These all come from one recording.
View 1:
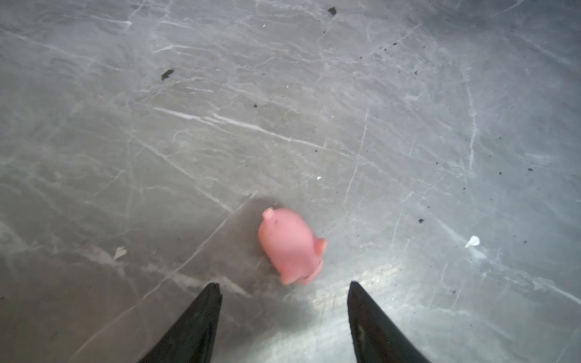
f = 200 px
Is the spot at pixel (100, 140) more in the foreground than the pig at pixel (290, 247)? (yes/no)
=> no
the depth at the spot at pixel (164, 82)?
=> 15 centimeters
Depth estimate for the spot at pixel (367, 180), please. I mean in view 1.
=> 15 centimeters
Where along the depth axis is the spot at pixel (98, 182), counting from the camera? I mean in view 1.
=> 13 centimeters
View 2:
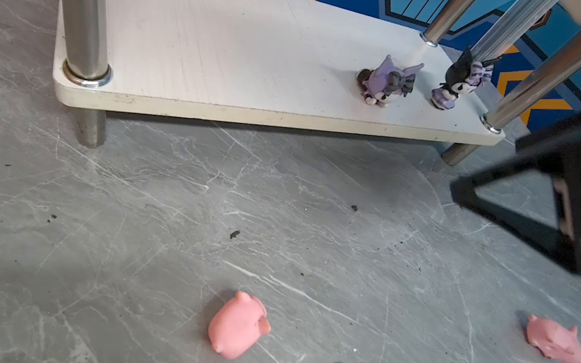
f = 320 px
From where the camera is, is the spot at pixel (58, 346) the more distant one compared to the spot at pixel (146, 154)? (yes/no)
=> no
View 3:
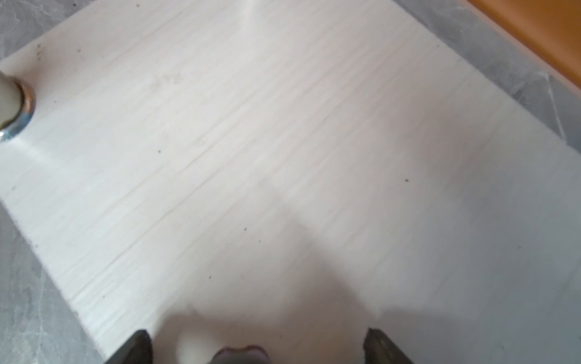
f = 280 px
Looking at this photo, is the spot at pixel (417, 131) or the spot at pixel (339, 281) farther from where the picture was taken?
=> the spot at pixel (417, 131)
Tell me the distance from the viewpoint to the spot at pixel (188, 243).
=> 11 centimeters
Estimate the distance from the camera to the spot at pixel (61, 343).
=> 14 centimeters
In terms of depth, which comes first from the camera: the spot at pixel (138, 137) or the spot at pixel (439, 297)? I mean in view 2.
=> the spot at pixel (138, 137)
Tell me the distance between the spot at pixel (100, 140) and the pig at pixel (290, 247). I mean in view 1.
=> 14 centimeters
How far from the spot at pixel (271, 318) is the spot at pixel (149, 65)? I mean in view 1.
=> 18 centimeters
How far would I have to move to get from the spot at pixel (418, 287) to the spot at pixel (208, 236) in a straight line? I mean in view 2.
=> 21 centimeters
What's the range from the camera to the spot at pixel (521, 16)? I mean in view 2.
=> 78 centimeters
